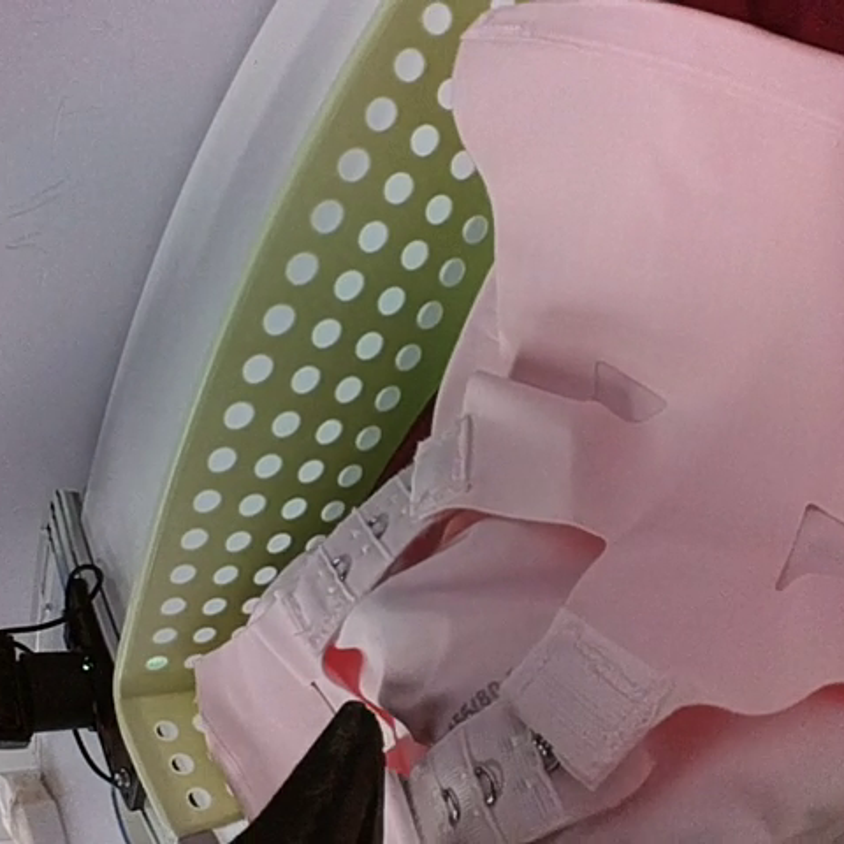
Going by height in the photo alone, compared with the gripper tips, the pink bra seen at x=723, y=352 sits higher.
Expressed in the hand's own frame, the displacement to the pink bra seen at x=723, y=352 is 4 centimeters right, 5 centimeters up and 3 centimeters forward.
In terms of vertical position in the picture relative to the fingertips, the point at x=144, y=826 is further down.
